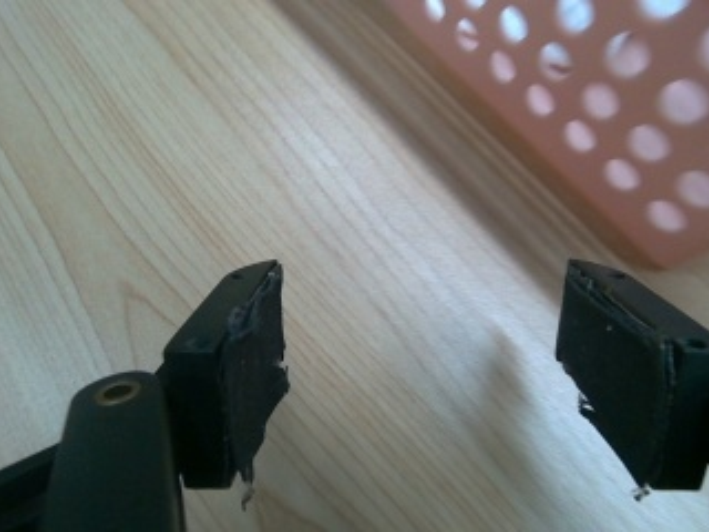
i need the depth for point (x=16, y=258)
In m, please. 0.160 meters.
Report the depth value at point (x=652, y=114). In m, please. 0.103 meters.
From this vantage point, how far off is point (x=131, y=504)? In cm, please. 5.0 centimeters.
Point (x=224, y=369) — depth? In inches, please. 2.7 inches.
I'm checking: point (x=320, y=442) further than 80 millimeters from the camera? Yes.
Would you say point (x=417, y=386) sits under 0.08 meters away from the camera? No.
